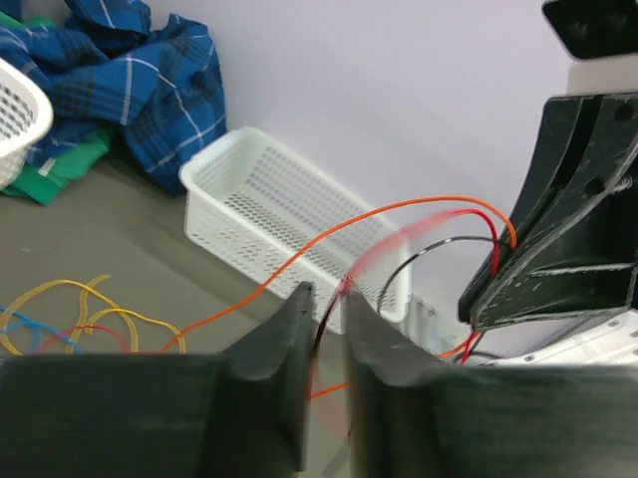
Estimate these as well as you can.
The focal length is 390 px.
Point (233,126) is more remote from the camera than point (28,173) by 260 millimetres.
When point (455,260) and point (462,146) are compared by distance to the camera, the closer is point (462,146).
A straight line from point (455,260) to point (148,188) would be 539 millimetres long.
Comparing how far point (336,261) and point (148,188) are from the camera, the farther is point (336,261).
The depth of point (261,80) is 644 millimetres.
